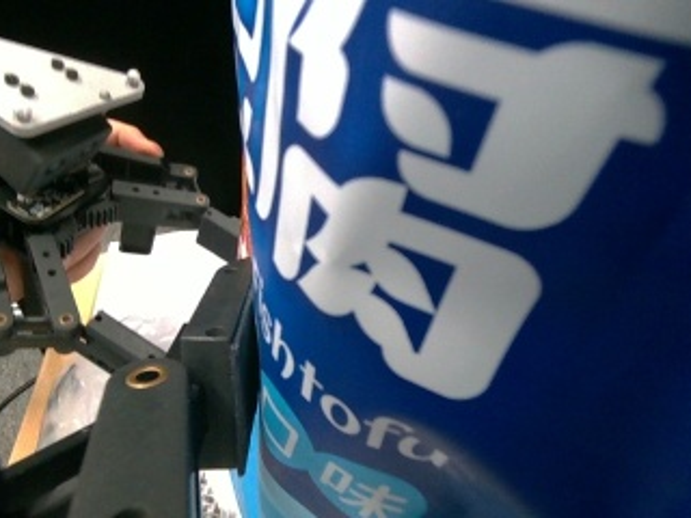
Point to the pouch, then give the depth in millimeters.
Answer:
[527, 260], 42 millimeters

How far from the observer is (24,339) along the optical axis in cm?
16.9

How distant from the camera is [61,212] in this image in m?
0.196

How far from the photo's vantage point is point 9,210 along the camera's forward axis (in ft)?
0.593

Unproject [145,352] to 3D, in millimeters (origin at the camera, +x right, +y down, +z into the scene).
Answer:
(-77, 36, 176)

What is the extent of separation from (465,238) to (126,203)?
0.710 ft

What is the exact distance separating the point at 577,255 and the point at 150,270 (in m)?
0.345

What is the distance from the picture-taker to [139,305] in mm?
315

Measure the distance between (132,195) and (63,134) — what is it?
0.048 meters

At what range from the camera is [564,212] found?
0.128ft

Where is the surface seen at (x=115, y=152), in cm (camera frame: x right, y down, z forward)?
(-11.4, -5.3, 22.5)

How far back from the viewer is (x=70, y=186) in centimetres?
19.9

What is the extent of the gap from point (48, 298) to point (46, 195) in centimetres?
4.7

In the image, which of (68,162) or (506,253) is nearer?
(506,253)

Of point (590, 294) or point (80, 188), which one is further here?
point (80, 188)

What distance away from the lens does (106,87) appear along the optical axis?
0.183 meters

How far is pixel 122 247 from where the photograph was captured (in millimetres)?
244
